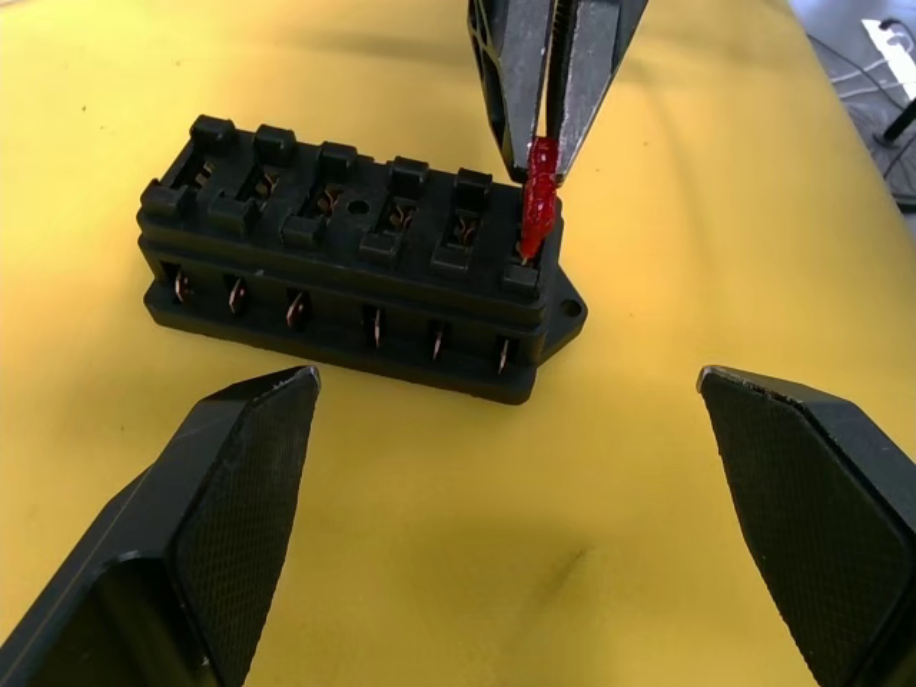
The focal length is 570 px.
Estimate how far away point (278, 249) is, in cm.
12.0
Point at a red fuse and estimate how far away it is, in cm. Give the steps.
Position in the image: (540, 201)
Opposite edges: (534, 256), (545, 138)
Span in pixels = sqrt((545 - 534)^2 + (256 - 138)^2) = 119 px
True span ≈ 2.4 cm
Depth = focal length * true span / span in pixels = 570 * 2.4 / 119 = 11.5 cm
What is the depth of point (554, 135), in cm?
11.1
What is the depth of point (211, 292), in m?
0.134
